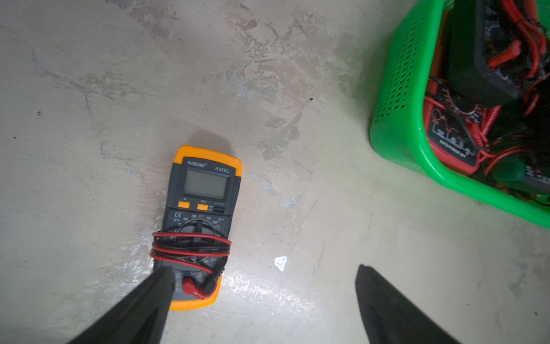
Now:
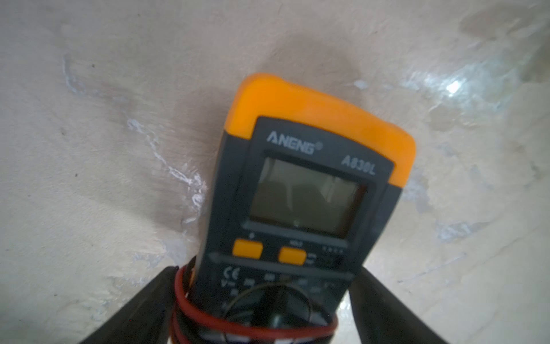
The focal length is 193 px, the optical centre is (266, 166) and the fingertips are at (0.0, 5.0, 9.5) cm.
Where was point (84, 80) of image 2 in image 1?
[108, 151]
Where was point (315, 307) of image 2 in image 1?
[216, 231]
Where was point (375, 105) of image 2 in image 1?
[241, 152]
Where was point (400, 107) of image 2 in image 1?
[251, 151]
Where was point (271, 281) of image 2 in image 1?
[195, 217]
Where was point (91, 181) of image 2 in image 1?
[102, 202]
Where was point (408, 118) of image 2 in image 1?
[255, 155]
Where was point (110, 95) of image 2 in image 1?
[121, 157]
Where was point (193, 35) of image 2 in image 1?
[164, 131]
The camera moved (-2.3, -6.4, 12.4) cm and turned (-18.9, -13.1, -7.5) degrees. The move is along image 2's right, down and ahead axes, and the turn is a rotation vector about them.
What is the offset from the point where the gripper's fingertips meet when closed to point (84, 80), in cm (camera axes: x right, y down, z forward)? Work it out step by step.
In image 1: (108, 151)
Lens distortion: small
Corrected for the turn = (108, 151) rotated by (18.9, 13.1, 7.5) degrees = (167, 73)
Disparity in x = 167 - 84 = 83 px
Pixels from centre = 167 - 266 = -99 px
Depth = (focal length * move right - pixels from centre * move ahead) / disparity = (193 * (-2.3) - (-99) * 12.4) / 83 = (-443.9 - (-1227.6)) / 83 = 783.7 / 83 = 9.4 cm
Right of the camera ~ -8.9 cm
Down from the camera ~ -4.0 cm
Offset = (right, down, depth) - fingertips = (-8.9, -4.0, 9.4) - (0.0, 5.0, 9.5) = (-8.9, -9.0, -0.1) cm
Between the fingers? no
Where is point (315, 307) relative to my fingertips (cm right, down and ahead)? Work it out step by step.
In image 1: (216, 231)
Lens distortion: small
Corrected for the turn = (216, 231) rotated by (18.9, 13.1, 7.5) degrees = (259, 160)
Disparity in y = 160 - 307 = -147 px
Pixels from centre = 160 - 166 = -6 px
Depth = (focal length * move down - pixels from centre * move ahead) / disparity = (193 * (-6.4) - (-6) * 12.4) / (-147) = (-1235.2 - (-74.4)) / (-147) = -1160.8 / (-147) = 7.9 cm
Right of the camera ~ 2.1 cm
Down from the camera ~ 5.4 cm
Offset = (right, down, depth) - fingertips = (2.1, 5.4, 7.9) - (0.0, 5.0, 9.5) = (2.1, 0.4, -1.6) cm
Between the fingers? maybe
